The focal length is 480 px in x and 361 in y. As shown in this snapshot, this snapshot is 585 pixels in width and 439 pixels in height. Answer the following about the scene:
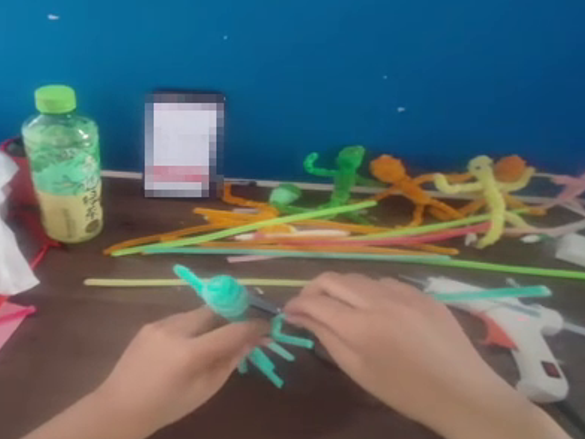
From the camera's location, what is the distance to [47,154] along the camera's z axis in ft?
1.10

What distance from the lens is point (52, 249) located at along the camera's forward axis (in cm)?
42.8

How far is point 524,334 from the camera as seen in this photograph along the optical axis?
0.47 meters

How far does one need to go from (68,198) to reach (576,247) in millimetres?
513

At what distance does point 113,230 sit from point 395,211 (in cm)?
31.6

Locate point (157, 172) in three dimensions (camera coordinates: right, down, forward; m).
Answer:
(-0.143, -0.066, 0.490)

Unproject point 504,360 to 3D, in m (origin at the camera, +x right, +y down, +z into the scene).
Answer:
(0.157, 0.148, 0.475)

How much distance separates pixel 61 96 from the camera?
1.040ft

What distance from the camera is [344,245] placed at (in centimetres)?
52.2

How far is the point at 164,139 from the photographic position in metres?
0.47

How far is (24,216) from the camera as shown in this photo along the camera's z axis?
43.6 centimetres

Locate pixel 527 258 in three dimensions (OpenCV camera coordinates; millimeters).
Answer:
(219, 47, 582)

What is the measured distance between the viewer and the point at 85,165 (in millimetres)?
361

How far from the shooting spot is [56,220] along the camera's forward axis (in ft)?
1.34
